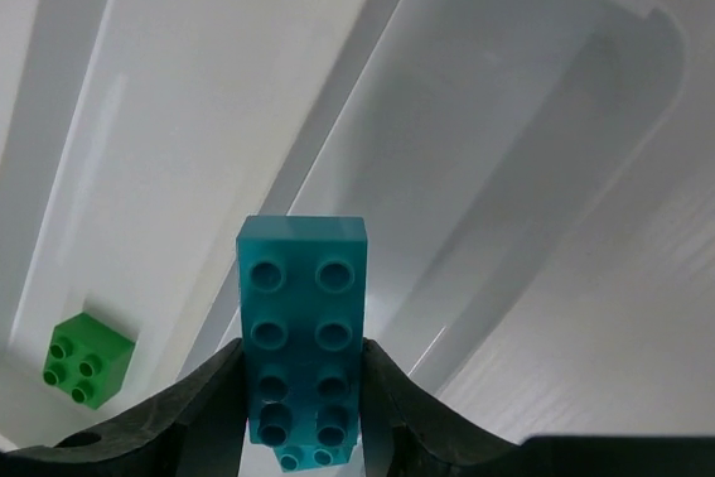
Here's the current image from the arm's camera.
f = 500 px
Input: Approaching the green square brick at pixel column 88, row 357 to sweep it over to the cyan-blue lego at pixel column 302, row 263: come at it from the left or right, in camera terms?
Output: left
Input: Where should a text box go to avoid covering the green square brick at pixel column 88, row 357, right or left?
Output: right
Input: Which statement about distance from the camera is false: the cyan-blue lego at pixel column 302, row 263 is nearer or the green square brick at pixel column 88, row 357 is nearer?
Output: the green square brick is nearer
